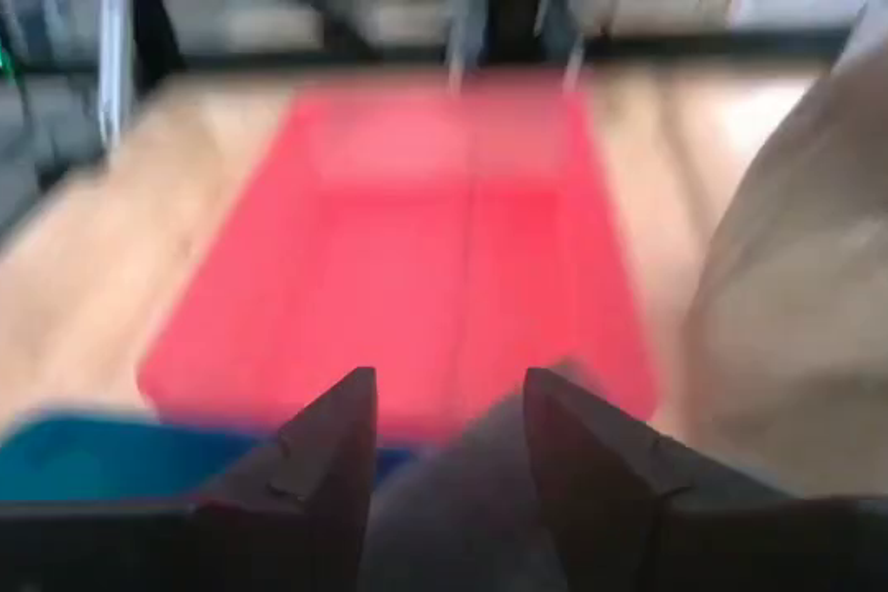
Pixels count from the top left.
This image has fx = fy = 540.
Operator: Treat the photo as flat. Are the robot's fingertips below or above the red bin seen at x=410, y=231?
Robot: below
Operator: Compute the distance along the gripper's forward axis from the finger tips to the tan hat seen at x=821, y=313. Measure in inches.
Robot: about 4.1 in
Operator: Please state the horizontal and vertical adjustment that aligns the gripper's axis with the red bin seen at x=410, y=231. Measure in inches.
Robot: 0.3 in left, then 1.1 in down
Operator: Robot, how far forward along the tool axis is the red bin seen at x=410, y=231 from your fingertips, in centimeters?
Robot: about 25.9 cm
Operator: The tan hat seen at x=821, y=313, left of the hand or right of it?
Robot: right
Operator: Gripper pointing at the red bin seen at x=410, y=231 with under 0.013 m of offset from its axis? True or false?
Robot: false
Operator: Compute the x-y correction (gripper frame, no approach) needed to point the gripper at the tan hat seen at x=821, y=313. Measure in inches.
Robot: 6.3 in right, then 1.0 in down
